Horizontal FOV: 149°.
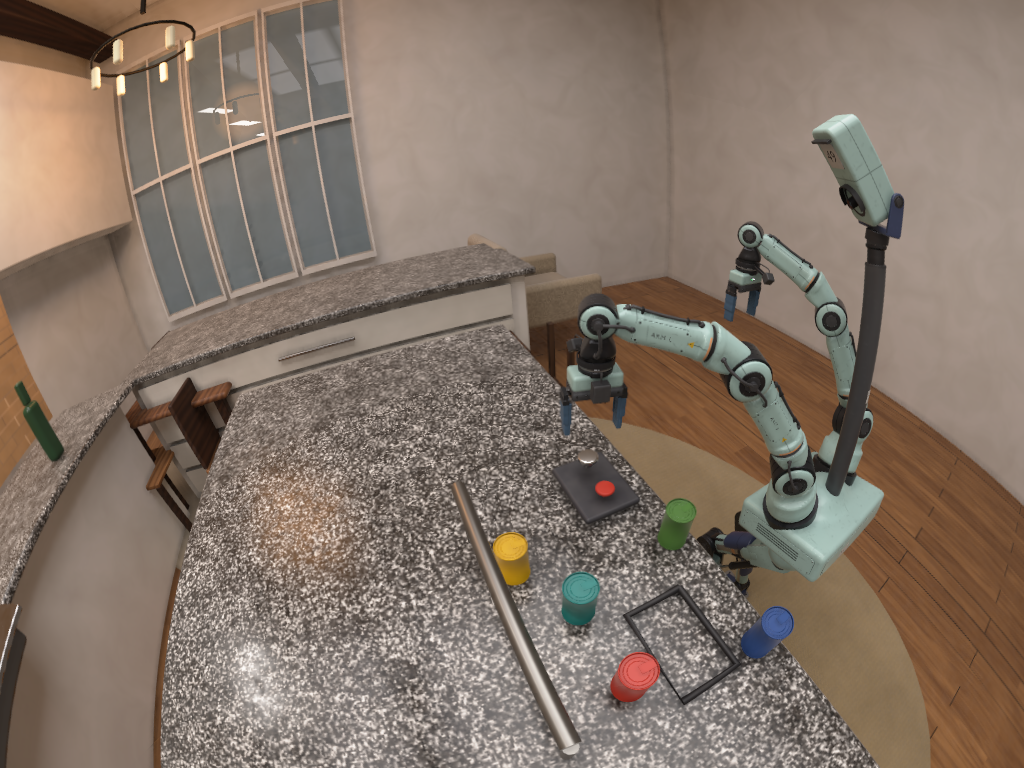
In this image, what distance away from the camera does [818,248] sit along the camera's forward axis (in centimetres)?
260.0

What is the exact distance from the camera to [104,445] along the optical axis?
122.9 cm

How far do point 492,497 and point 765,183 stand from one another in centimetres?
389.0

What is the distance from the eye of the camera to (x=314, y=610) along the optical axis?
0.59 meters

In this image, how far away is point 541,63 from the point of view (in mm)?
3004

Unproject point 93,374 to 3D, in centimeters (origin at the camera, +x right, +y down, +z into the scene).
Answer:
(-353.6, -8.0, 196.6)

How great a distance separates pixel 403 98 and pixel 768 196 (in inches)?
139.09

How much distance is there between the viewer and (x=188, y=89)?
190.7 cm

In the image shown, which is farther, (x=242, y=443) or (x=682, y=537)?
(x=242, y=443)

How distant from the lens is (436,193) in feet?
11.12

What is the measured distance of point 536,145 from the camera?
3.46 m

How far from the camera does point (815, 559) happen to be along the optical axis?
662 millimetres

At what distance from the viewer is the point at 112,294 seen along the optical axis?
2.31 metres

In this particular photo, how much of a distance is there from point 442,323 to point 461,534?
59.48 inches

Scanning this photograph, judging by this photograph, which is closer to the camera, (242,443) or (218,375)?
(242,443)

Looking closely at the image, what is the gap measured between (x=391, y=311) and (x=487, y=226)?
7.145ft

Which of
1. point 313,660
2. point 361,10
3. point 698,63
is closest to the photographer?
point 313,660

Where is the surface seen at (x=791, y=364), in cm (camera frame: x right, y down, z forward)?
(239.9, -16.7, 278.8)

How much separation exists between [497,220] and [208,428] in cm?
315.8

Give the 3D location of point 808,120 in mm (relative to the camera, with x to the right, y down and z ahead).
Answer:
(2543, -2260, 2148)

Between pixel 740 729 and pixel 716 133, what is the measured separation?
181.70 inches

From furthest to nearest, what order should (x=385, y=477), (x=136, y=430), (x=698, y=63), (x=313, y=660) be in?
1. (x=698, y=63)
2. (x=136, y=430)
3. (x=385, y=477)
4. (x=313, y=660)

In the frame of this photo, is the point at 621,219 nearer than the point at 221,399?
No
